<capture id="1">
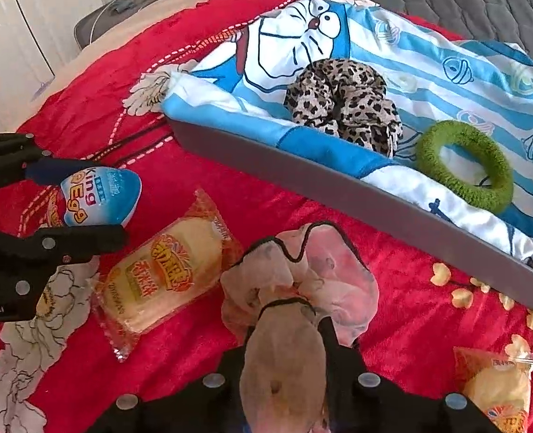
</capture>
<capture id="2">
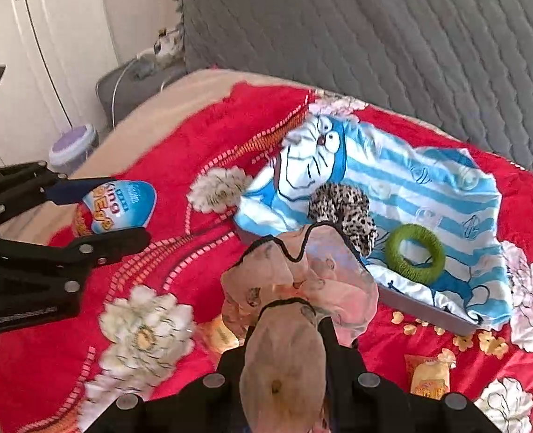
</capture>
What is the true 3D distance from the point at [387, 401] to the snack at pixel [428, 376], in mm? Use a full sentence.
The distance from the point at [387, 401] to the snack at pixel [428, 376] is 211 mm.
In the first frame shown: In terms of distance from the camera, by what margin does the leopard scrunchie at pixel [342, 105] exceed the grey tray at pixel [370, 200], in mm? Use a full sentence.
The front-to-back separation from the grey tray at pixel [370, 200] back to the leopard scrunchie at pixel [342, 105] is 42 mm.
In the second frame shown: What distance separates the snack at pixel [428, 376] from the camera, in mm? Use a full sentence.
The depth of the snack at pixel [428, 376] is 202 mm.
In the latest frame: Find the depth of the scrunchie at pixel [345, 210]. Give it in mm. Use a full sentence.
The scrunchie at pixel [345, 210] sits 333 mm from the camera.
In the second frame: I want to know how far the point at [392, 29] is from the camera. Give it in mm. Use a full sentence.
Judging by eye, the point at [392, 29] is 450 mm from the camera.
